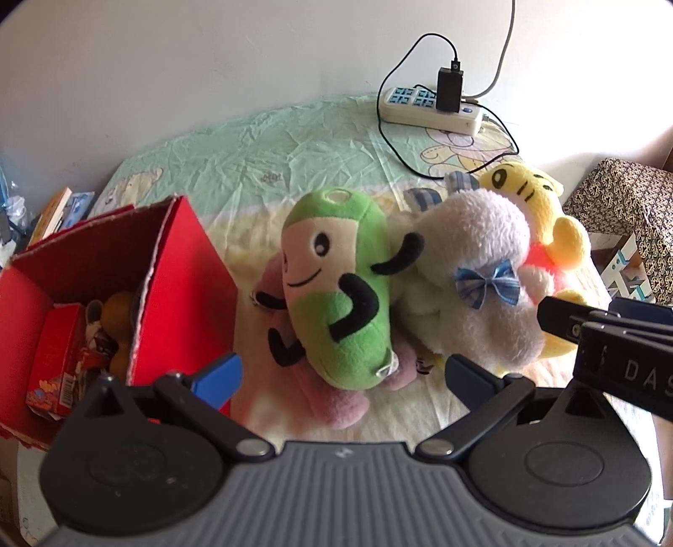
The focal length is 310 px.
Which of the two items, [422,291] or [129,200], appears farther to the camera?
[129,200]

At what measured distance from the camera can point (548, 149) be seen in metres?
0.647

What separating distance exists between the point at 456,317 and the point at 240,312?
0.202 metres

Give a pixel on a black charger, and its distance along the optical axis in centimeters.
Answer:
[449,90], 37.8 centimeters

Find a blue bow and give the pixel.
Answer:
[475,278]

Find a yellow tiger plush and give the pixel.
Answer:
(543,206)

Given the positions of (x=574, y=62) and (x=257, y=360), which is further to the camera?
(x=574, y=62)

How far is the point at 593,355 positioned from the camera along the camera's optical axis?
77 millimetres

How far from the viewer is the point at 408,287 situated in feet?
0.664

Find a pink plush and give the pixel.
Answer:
(337,391)

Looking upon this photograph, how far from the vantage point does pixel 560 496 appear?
0.122 feet

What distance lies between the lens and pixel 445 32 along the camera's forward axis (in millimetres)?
426

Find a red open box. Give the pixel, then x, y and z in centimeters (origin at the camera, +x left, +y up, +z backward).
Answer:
[105,274], at (24.5, 0.6, -24.8)

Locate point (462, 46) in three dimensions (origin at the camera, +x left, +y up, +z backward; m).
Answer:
(-0.222, 0.448, -0.448)

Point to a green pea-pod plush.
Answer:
(337, 290)

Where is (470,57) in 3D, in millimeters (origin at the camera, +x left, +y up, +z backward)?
(-241, 437, -466)

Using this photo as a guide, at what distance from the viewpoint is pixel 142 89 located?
0.435 meters

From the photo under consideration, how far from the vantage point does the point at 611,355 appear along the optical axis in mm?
70

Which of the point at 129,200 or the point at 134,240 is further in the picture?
the point at 129,200

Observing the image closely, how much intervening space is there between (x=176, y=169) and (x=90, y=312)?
0.312 metres

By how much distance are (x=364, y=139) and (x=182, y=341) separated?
1.255 feet

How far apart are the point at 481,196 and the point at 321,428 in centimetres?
19.8

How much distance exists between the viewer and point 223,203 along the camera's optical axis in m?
0.387
